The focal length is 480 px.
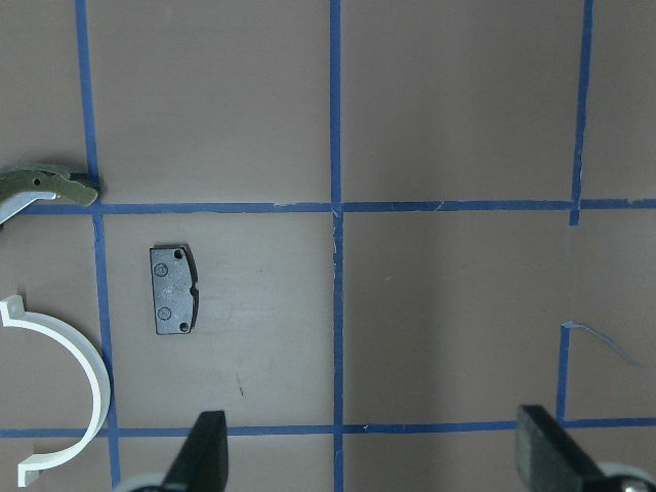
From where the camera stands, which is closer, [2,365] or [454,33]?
[454,33]

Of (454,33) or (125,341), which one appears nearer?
(454,33)

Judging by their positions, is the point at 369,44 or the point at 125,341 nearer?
the point at 369,44

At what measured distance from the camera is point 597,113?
472 mm

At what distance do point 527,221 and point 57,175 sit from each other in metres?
0.459

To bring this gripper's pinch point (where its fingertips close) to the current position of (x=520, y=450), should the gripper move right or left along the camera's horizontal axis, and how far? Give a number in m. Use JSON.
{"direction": "right", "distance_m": 0.044}

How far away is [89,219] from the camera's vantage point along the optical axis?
47.6 centimetres

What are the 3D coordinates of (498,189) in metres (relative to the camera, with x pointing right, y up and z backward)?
(0.170, 0.059, -0.480)

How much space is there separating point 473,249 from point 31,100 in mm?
460

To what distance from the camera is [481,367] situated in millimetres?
508

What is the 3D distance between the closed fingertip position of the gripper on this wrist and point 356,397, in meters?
0.364

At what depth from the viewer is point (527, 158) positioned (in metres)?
0.477

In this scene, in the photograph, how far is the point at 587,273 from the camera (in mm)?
495

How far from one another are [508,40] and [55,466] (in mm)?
646

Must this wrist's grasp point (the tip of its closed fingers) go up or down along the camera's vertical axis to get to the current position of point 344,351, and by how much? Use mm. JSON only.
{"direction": "down", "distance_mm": 52}

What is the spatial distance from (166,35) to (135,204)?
165 millimetres

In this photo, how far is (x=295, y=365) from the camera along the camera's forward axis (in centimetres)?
50.3

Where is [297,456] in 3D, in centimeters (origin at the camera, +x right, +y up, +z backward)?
(-3.6, -22.7, -51.8)

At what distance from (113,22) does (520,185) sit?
1.399 feet

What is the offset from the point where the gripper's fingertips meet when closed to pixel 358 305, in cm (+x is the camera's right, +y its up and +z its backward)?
(1.6, -0.3, -33.5)

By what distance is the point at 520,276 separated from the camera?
49.4 cm

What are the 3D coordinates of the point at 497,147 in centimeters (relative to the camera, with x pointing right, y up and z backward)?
(16.6, 10.1, -47.4)

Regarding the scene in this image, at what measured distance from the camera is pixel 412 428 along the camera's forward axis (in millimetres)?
516

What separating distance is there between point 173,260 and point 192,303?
0.155 feet

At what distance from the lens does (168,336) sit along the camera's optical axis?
0.495 meters
